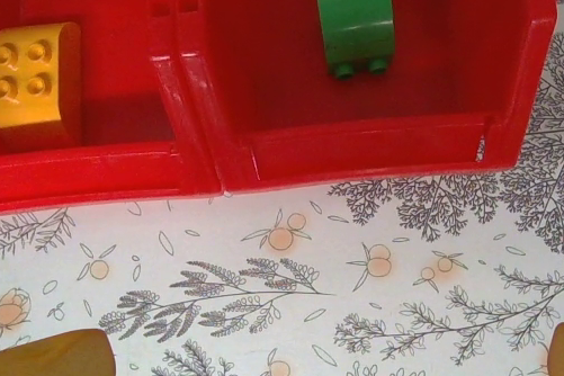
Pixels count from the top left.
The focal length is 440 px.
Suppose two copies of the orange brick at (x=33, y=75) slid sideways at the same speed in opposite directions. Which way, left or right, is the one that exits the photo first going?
left
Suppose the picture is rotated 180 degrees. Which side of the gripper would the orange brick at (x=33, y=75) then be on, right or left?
right
